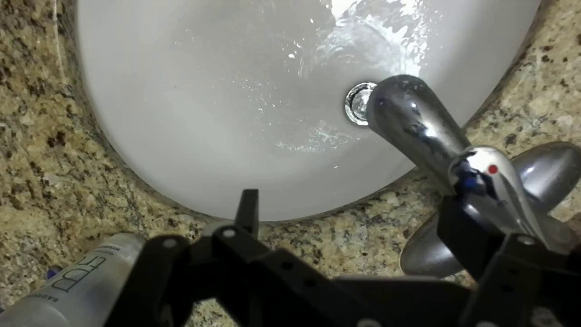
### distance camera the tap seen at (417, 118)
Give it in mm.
191 mm

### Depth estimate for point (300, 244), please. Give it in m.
0.296 m

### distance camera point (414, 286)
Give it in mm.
94 mm

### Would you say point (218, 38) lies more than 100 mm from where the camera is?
yep

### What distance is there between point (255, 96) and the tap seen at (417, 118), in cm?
19.4 cm

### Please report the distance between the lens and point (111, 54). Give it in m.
0.312 m

